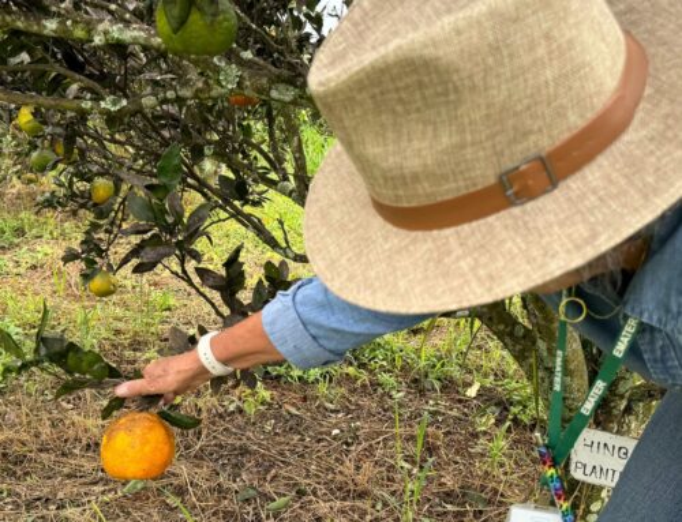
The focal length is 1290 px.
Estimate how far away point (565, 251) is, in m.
1.182
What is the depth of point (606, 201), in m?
1.186
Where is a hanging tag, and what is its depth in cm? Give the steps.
Location: (600, 457)
Endpoints: (570, 472), (636, 440)
Size in the image = sqrt((636 - 570)**2 + (472 - 440)**2) = 73 px
Actual size ~ 9.9 cm
Depth = focal length * actual size / size in the image = 1290 * 9.9 / 73 = 174.9 cm
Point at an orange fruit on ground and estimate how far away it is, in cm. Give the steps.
Location: (137, 446)
Endpoints: (102, 462), (172, 431)
Size in the image = sqrt((172 - 102)**2 + (462 - 431)**2) = 77 px
Actual size ~ 9.8 cm
Depth = focal length * actual size / size in the image = 1290 * 9.8 / 77 = 164.2 cm
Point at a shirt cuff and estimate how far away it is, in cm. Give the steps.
Location: (293, 333)
Endpoints: (270, 301), (317, 367)
Size in the image = sqrt((317 - 270)**2 + (367 - 301)**2) = 81 px
Actual size ~ 9.0 cm
Depth = focal length * actual size / size in the image = 1290 * 9.0 / 81 = 143.3 cm
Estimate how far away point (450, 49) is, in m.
1.151
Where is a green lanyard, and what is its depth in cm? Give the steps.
Location: (594, 394)
Endpoints: (554, 461), (628, 318)
Size in the image = sqrt((628 - 554)**2 + (461 - 318)**2) = 161 px
Actual size ~ 18.4 cm
Depth = focal length * actual size / size in the image = 1290 * 18.4 / 161 = 147.4 cm
